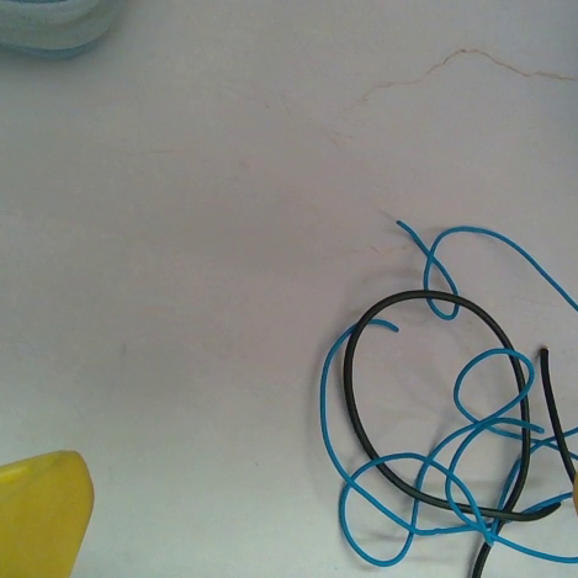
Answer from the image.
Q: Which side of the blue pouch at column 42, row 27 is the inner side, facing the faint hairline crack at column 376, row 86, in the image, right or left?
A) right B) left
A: A
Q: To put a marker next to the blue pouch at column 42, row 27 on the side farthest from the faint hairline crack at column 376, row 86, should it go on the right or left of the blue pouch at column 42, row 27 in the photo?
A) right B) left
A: B
